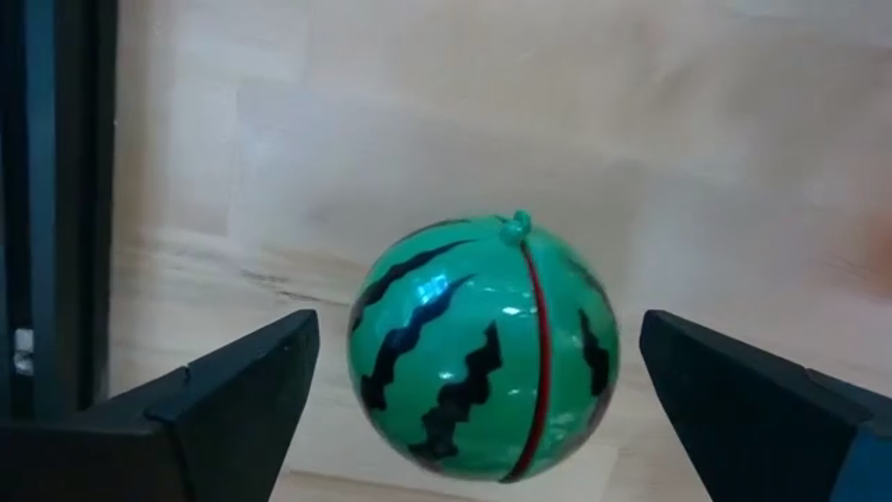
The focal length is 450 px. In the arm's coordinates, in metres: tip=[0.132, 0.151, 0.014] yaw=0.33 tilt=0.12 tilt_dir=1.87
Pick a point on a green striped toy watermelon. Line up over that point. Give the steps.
Green striped toy watermelon: pixel (480, 347)
Spot straight below the gripper: (491, 334)
Offset right in the image ≈ -0.004 m
Offset up in the image ≈ 0.008 m, after correcting for the viewing angle (in raw pixels, the point is below the landing spot)
Image right, in the arm's axes = (cos(yaw), sin(yaw)) = (cos(0.33), sin(0.33)) = (0.946, 0.324)
Image up, in the arm's axes = (-sin(yaw), cos(yaw)) = (-0.324, 0.946)
Move = offset right × image right + offset up × image up = -0.004 × (0.946, 0.324) + 0.008 × (-0.324, 0.946) = (-0.006, 0.006) m
Target = tip + move = (0.132, 0.151) + (-0.006, 0.006) = (0.126, 0.157) m
Distance to move = √((-0.006)² + 0.006²) = 0.008 m
Lined up already (within 0.02 m)? 0.008 < 0.02, so yes
